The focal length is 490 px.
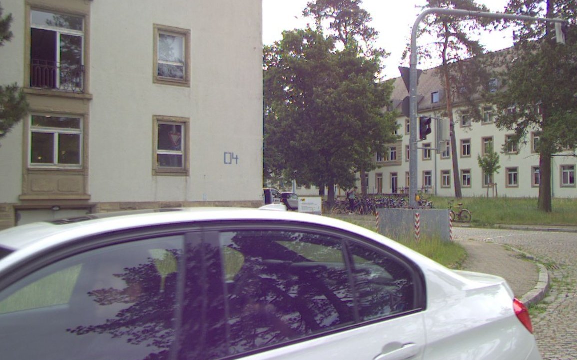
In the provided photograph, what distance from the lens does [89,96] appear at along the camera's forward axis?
17.5 meters

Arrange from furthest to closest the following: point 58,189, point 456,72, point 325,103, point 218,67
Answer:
point 456,72 > point 325,103 > point 218,67 > point 58,189

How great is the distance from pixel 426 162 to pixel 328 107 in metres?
33.6

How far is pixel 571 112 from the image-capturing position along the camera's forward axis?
2275 cm

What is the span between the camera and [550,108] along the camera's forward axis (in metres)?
24.3

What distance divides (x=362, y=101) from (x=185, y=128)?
16000 millimetres

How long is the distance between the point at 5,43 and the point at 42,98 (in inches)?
80.4

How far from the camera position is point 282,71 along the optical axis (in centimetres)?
3264

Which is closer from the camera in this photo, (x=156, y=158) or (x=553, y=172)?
(x=156, y=158)

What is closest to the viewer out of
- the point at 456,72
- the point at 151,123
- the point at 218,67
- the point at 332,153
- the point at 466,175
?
the point at 151,123

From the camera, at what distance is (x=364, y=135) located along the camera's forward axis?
3415 cm

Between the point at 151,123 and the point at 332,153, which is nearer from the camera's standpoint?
the point at 151,123

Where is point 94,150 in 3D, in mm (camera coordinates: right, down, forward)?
(-7067, -1052, 17631)

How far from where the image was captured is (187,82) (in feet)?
64.3

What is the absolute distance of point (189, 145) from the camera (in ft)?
64.6

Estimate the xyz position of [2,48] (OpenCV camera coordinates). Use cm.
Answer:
(-954, -421, 1597)

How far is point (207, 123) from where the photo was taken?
20107 millimetres

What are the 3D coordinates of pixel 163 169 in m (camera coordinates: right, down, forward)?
(-4.90, -0.40, 19.01)

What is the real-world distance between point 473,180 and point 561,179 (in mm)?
10058

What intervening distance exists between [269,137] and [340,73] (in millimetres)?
6847

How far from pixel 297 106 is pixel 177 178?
53.1 ft

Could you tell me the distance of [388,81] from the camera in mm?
35069

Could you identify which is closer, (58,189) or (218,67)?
(58,189)
